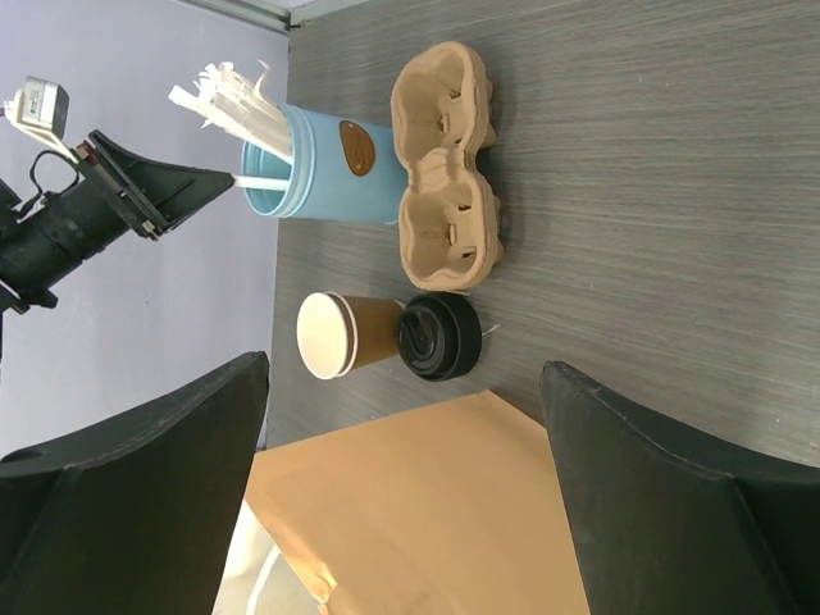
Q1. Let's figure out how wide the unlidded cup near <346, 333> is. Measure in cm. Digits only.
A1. 10.7

